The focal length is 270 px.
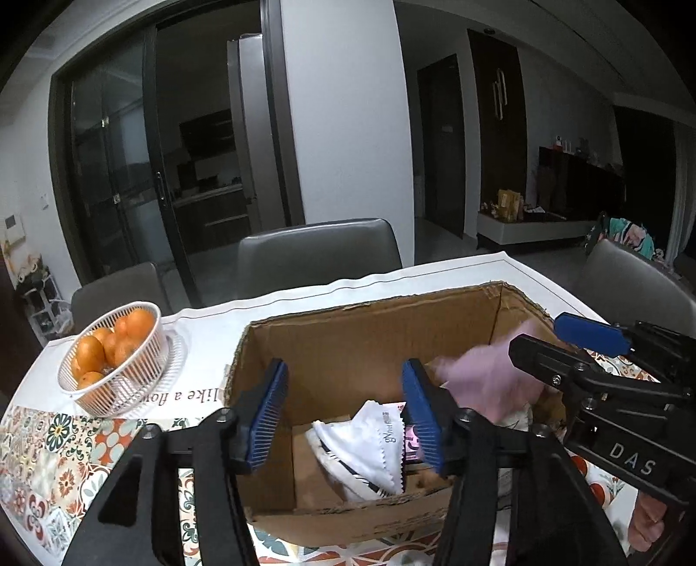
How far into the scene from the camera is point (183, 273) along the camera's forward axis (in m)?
1.373

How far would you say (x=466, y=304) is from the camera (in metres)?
0.218

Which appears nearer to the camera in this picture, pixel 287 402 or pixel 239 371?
pixel 239 371

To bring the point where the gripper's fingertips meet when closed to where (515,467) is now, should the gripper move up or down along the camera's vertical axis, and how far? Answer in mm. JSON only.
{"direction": "down", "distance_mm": 22}

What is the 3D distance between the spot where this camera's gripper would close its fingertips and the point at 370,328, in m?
0.088

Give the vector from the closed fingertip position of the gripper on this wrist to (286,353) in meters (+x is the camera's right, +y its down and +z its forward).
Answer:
(-0.048, 0.013, 0.086)

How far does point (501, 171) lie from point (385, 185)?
1685mm

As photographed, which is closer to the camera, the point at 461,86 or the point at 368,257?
the point at 368,257

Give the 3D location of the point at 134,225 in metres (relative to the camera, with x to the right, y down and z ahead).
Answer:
(-1.235, -0.413, 1.172)

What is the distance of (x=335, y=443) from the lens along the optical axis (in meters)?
0.193

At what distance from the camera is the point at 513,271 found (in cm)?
53.6

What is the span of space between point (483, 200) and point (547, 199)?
78.1cm

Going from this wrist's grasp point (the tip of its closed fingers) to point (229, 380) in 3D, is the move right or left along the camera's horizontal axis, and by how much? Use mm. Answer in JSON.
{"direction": "left", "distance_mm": 70}

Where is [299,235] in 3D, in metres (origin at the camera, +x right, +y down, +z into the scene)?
(-0.101, -0.135, 0.577)

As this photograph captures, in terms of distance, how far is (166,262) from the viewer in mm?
1338

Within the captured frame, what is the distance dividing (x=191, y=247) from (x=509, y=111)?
3.905 metres

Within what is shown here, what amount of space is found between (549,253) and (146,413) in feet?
10.316

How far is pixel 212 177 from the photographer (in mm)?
2861

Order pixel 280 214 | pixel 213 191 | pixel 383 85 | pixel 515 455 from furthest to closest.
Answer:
1. pixel 213 191
2. pixel 280 214
3. pixel 383 85
4. pixel 515 455

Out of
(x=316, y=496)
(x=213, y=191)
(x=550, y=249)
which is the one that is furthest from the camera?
(x=213, y=191)

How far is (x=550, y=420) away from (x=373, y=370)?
164 millimetres

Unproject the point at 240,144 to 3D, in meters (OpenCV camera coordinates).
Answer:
(-0.584, -0.844, 1.239)

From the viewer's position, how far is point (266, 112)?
3.546 ft

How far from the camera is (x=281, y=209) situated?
1.345 meters

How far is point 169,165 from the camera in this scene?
2586 millimetres

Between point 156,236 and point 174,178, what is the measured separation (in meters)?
2.188

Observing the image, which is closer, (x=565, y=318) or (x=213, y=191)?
(x=565, y=318)
